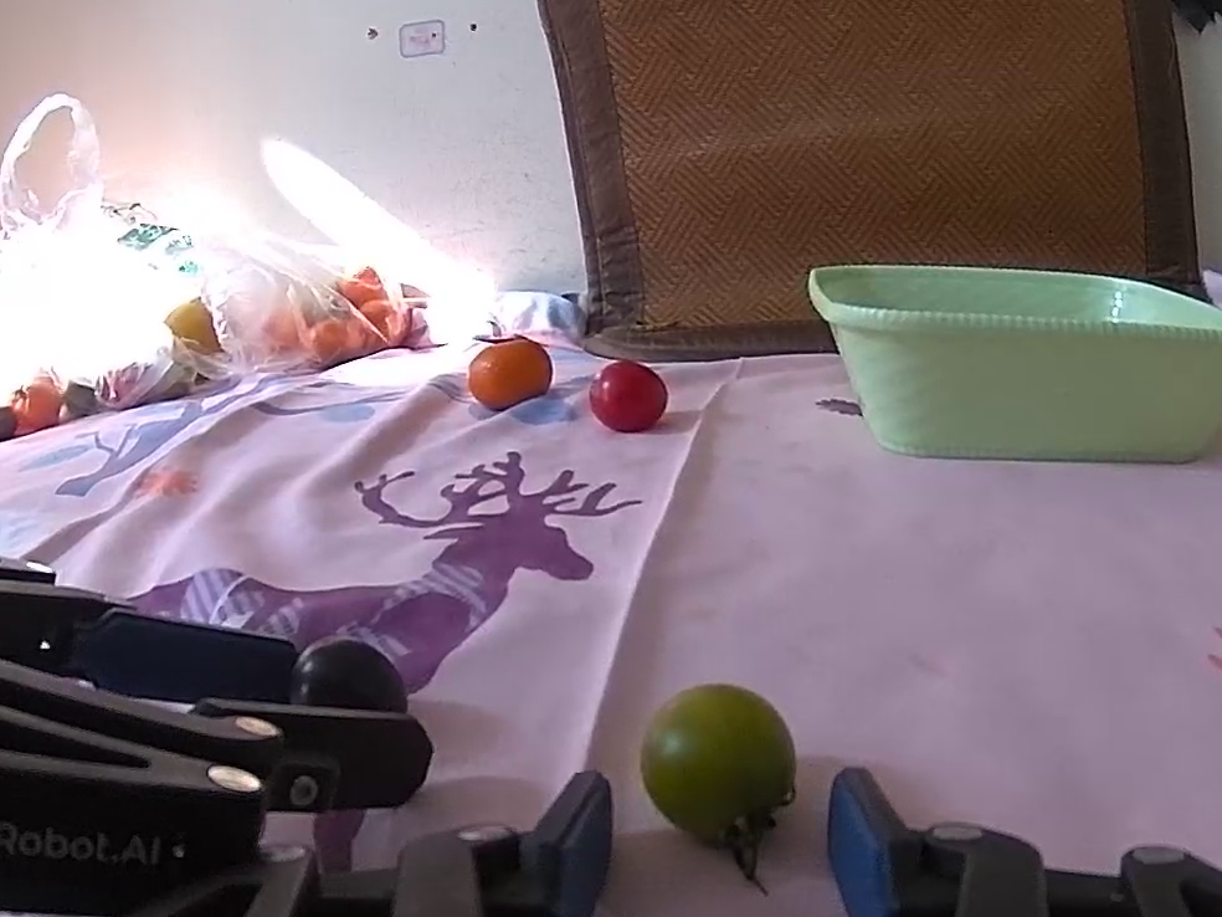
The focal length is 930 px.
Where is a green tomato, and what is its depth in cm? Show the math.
Location: (719, 780)
Edge pixels: (653, 715), (783, 809)
Span in pixels = sqrt((783 - 653)**2 + (809 - 715)**2) = 160 px
Physical span ~ 2.7 cm
Depth = focal length * physical span / span in pixels = 930 * 2.7 / 160 = 15.7 cm
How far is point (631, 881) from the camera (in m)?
0.151
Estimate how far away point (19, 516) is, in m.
0.315
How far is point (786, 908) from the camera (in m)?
0.146
